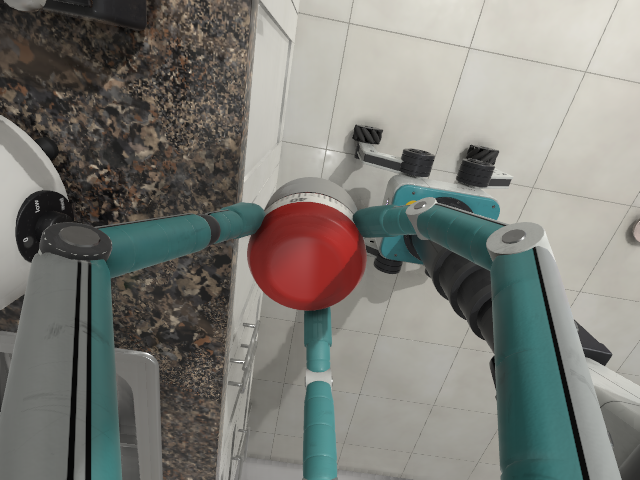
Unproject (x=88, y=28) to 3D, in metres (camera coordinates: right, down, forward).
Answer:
(-0.208, -0.190, 0.299)

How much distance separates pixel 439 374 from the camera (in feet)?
5.487

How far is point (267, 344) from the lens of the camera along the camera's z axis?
5.308 feet

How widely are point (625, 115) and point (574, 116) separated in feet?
0.568

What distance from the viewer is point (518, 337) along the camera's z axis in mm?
63

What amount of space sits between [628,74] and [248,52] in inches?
55.17

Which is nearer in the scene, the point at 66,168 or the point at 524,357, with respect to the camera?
the point at 524,357

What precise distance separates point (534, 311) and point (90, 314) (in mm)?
87

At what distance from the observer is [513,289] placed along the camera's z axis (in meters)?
0.073

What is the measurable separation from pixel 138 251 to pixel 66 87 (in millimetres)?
331

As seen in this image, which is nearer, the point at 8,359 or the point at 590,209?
the point at 8,359

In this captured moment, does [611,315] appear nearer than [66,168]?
No

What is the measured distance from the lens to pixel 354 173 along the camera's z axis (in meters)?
1.262

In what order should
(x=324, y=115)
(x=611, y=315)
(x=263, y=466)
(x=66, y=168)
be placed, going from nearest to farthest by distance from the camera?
(x=66, y=168), (x=324, y=115), (x=611, y=315), (x=263, y=466)

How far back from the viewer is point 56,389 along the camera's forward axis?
0.051 meters

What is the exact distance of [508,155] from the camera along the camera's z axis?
4.009 feet

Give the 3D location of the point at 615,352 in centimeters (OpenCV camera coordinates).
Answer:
(140.9, 53.6, 158.9)

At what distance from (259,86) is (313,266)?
55.2 centimetres

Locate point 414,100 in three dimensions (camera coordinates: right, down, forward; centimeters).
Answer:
(32.7, -48.2, 115.3)

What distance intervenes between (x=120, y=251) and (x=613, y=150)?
161.2cm

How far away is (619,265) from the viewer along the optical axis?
139.7 cm

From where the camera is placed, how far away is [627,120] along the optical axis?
116.3 centimetres

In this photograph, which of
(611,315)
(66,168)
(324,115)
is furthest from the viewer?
(611,315)
